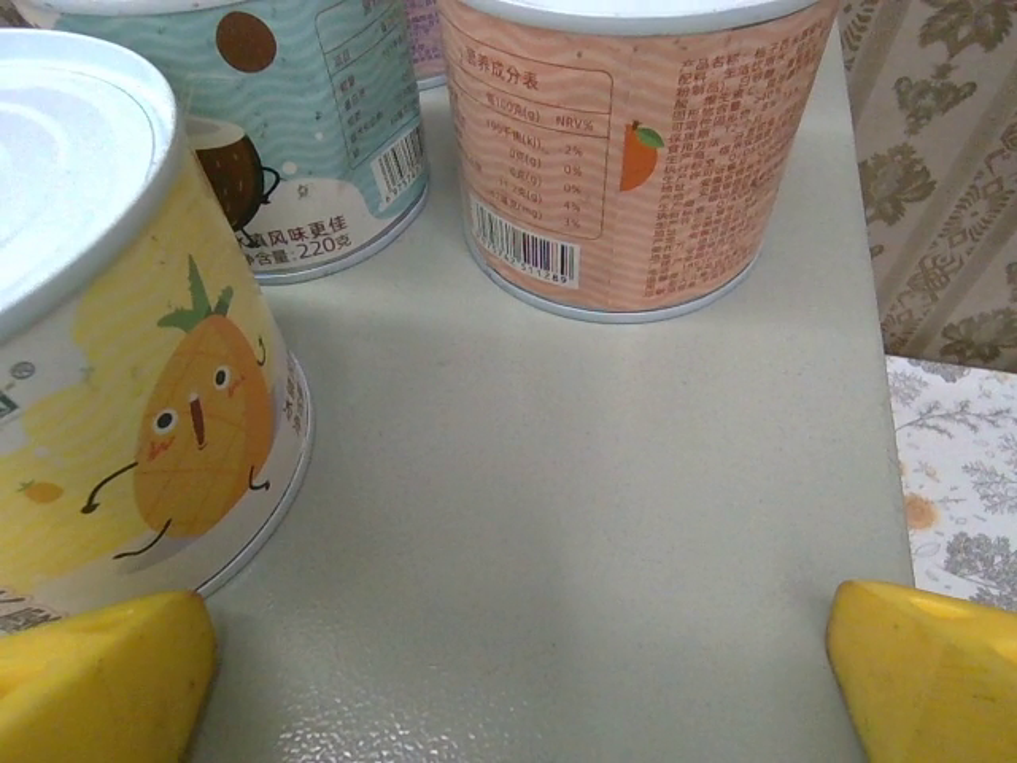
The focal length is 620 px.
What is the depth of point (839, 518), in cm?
10.7
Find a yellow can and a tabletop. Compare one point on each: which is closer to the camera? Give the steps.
Yellow can: at (127, 366), depth: about 7.5 cm
Tabletop: at (588, 525), depth: about 10.8 cm
Comparison: 7.5 < 10.8
Closer to the camera: yellow can
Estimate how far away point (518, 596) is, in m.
0.101
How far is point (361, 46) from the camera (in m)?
0.121
